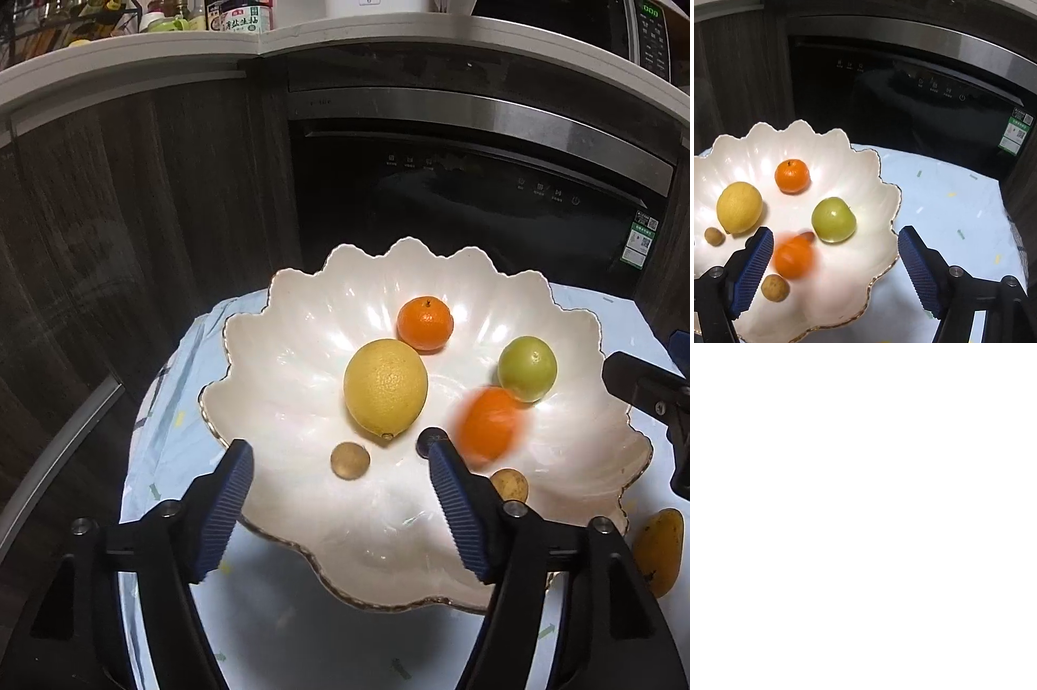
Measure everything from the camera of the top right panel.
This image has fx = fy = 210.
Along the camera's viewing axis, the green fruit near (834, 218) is 201 mm out.
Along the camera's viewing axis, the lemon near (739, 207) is 189 mm out.
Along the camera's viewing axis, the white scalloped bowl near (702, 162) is 223 mm out.
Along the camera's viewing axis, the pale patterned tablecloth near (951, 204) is 287 mm out.
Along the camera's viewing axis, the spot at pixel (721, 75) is 372 mm out.
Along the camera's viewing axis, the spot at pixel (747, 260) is 75 mm out.
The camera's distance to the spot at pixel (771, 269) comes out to 189 mm.
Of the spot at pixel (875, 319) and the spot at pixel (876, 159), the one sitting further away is the spot at pixel (876, 159).
